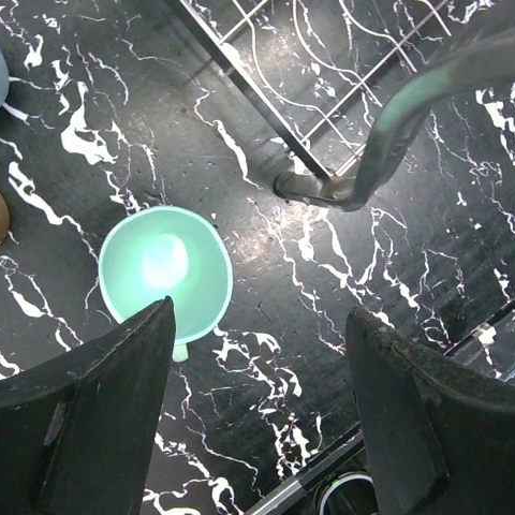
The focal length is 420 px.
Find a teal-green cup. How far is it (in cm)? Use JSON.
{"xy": [164, 251], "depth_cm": 32.9}
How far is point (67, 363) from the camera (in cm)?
8.9
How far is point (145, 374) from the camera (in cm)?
11.3
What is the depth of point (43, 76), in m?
0.287
